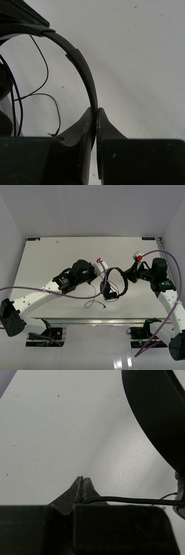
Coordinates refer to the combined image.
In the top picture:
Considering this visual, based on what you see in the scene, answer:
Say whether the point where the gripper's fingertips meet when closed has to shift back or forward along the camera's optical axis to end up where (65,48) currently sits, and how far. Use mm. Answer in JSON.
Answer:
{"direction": "back", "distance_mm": 30}

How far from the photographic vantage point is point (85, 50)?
18.32 inches

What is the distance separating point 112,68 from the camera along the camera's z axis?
1.385 feet

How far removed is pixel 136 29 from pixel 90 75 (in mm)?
401

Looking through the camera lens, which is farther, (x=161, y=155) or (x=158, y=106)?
(x=158, y=106)

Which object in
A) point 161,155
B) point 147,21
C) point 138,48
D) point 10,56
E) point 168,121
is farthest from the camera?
point 10,56

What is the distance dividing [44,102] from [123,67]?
0.786ft

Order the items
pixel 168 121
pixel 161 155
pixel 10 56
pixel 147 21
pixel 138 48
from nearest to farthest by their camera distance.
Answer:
1. pixel 161 155
2. pixel 168 121
3. pixel 138 48
4. pixel 147 21
5. pixel 10 56

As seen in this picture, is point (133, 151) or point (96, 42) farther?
point (96, 42)

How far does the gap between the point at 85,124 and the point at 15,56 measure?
1.644 ft

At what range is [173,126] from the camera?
0.330 m

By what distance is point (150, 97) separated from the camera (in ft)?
1.208

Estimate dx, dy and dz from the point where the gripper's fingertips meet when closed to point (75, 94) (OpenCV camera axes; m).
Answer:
(-0.048, -0.014, 0.263)

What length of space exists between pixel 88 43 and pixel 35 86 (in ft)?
0.673

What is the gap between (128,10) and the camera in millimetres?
499

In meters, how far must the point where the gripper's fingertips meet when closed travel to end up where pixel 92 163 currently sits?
0.097

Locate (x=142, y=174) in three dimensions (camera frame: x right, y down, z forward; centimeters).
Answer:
(0.9, 1.6, 2.8)

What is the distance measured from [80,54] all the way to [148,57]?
336 millimetres

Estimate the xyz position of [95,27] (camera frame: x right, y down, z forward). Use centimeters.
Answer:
(1.0, -21.3, 49.6)

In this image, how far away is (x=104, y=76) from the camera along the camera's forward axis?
0.416m

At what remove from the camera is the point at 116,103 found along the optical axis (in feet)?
1.244

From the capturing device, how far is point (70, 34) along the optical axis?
1.655 ft

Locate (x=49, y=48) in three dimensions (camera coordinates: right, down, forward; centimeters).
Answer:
(-13.6, -14.0, 49.5)

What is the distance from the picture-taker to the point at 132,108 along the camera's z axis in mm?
366

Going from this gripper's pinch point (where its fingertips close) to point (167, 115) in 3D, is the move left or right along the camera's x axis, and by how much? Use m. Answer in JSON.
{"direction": "right", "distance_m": 0.173}

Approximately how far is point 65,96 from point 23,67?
0.179 meters
